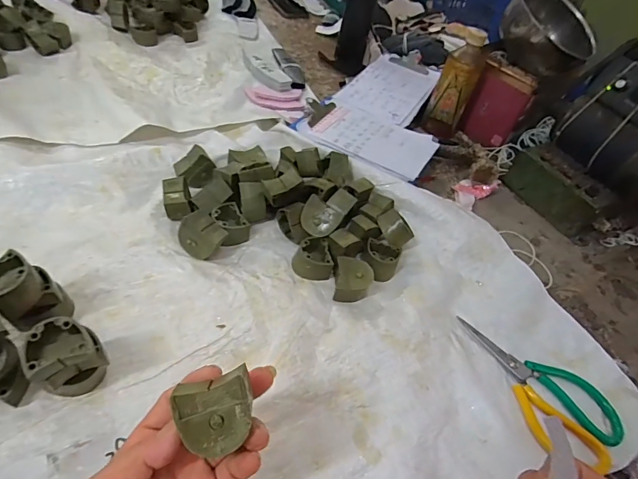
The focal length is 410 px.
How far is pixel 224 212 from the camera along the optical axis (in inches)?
20.35

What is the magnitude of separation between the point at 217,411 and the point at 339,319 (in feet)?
0.761

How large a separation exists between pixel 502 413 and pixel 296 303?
0.245 m

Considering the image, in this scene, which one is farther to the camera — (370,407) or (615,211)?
(615,211)

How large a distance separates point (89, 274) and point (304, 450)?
288 millimetres

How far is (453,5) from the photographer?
2.358m

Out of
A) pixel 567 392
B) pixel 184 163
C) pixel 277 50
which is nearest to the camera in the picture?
pixel 567 392

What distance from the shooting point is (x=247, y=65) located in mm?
806

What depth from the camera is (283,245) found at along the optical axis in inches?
20.55

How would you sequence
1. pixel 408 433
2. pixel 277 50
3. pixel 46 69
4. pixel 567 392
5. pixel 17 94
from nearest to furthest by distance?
pixel 408 433, pixel 567 392, pixel 17 94, pixel 46 69, pixel 277 50

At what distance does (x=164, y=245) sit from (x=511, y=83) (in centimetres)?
61.2

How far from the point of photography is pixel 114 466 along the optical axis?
0.228m

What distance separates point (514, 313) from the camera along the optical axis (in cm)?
49.9

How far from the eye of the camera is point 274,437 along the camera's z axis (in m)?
0.372

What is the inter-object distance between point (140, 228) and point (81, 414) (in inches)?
8.38

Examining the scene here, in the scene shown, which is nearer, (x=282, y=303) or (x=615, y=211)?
(x=282, y=303)

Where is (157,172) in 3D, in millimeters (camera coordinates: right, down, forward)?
(-219, -90, 553)

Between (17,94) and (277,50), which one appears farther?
(277,50)

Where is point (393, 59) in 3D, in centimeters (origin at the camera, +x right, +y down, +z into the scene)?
(15.5, -37.3, 84.4)

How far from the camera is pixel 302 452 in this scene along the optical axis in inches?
14.49

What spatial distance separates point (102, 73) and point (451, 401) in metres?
0.690

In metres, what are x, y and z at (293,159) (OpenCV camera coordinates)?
(-0.036, -0.112, 0.570)

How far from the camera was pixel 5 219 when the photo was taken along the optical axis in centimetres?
46.2
